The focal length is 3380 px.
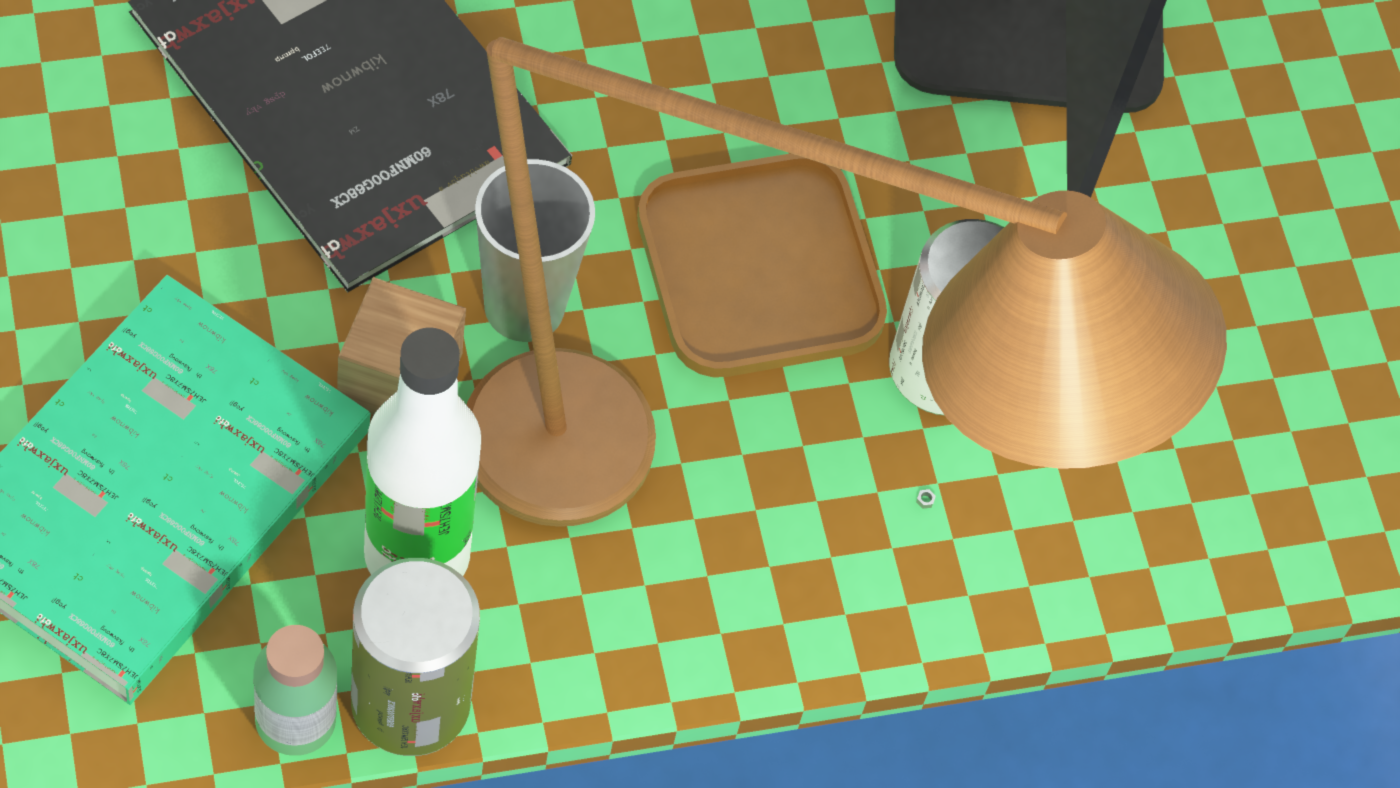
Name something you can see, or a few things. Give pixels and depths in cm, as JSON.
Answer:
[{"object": "bottle", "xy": [422, 461], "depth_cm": 176.5}, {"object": "can", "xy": [413, 656], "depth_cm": 175.0}]

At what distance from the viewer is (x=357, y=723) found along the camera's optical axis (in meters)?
1.851

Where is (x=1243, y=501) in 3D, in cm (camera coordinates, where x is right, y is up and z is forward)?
(31.9, -6.3, 198.3)

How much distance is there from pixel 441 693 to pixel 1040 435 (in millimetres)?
396

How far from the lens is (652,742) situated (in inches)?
74.27

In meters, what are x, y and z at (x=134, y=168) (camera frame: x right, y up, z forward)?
(-0.337, 0.134, 2.014)

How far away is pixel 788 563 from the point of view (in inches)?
76.12

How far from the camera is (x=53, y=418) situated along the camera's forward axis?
1.905 m

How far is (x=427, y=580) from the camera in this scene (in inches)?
69.73

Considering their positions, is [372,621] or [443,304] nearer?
[372,621]

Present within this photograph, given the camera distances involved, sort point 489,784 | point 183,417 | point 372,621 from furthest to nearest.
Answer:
point 489,784
point 183,417
point 372,621

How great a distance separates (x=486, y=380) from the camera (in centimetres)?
195.1

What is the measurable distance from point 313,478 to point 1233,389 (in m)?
0.551

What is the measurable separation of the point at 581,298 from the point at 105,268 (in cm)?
28.0

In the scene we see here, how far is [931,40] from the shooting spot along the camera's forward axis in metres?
2.105

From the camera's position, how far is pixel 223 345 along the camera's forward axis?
1938 millimetres

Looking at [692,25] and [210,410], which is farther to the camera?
[692,25]

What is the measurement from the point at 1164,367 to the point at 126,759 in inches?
24.93
